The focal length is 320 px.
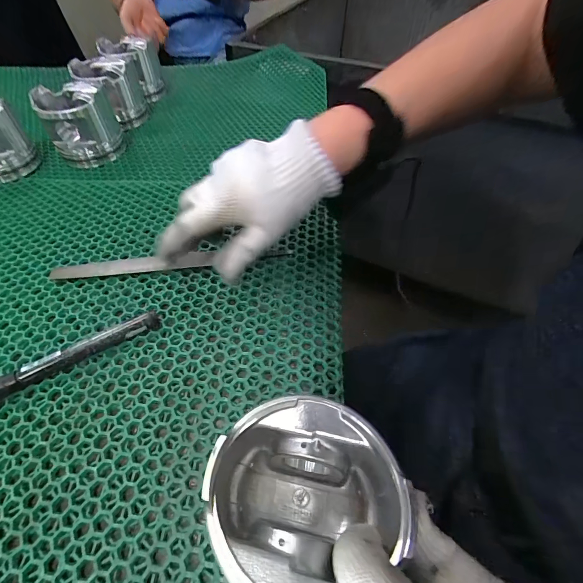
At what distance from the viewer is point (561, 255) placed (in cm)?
74.8

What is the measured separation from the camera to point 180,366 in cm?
25.8

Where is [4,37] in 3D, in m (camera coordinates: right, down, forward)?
(-0.912, -0.798, 0.986)

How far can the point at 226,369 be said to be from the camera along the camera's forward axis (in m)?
0.258

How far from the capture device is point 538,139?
0.593 meters

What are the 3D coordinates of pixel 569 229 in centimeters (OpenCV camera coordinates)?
(56.0, -12.2, 71.7)

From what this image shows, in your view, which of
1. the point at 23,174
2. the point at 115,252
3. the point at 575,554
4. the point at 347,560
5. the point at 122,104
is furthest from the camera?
the point at 122,104

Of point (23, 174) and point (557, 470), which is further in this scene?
point (23, 174)

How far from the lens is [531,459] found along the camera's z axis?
8.04 inches

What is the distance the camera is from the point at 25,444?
0.213 metres

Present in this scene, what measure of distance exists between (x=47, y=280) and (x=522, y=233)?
0.868m

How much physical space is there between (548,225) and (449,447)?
2.129 ft

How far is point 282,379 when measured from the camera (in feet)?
0.844

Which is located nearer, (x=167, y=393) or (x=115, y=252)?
(x=167, y=393)

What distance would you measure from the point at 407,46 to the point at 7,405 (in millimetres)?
1328

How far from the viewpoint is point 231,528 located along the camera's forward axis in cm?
16.8

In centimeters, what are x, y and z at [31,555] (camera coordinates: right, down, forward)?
(-16.0, 16.3, 17.5)

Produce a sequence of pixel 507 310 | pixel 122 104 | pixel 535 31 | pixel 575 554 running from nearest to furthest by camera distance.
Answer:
pixel 575 554, pixel 535 31, pixel 122 104, pixel 507 310

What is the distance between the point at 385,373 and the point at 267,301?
0.194 metres

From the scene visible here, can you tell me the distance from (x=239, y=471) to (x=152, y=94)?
0.633 m

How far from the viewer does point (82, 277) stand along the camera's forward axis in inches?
12.05

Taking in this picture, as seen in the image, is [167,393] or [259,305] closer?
[167,393]

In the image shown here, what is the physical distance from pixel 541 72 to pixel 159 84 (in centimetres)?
55.9
